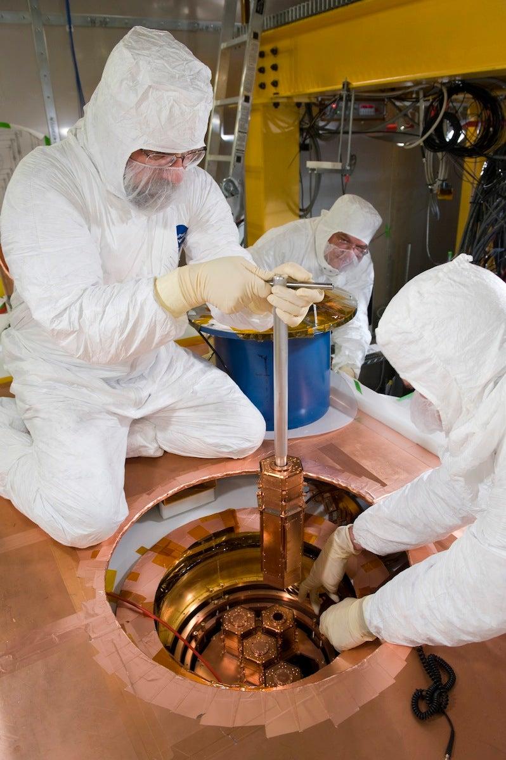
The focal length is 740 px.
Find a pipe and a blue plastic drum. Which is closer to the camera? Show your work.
Pipe: at (280, 385), depth ≈ 136.4 cm
Blue plastic drum: at (260, 372), depth ≈ 196.7 cm
Comparison: 136.4 < 196.7
Closer: pipe
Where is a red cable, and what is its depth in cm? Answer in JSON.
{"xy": [168, 627], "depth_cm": 155.1}
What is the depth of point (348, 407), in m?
2.092
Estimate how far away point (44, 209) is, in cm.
151.5
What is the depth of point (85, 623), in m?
1.398
